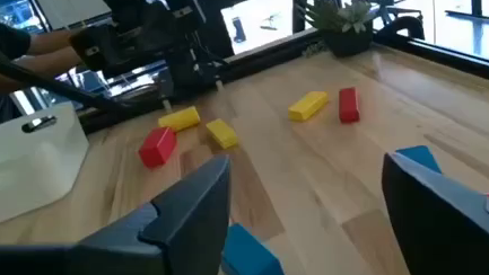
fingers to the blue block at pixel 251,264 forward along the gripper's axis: 11 centimeters
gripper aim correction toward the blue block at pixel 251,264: Left: 3 centimeters; down: 15 centimeters
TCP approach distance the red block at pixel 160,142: 36 centimeters
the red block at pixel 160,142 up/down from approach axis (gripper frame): Down: 17 centimeters
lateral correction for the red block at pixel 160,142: Left
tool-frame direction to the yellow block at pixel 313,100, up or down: Down
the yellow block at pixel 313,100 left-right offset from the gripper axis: Right: 4 centimeters
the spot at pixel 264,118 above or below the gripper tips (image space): Above
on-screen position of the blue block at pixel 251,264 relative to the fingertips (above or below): Below
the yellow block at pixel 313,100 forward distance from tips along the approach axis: 40 centimeters
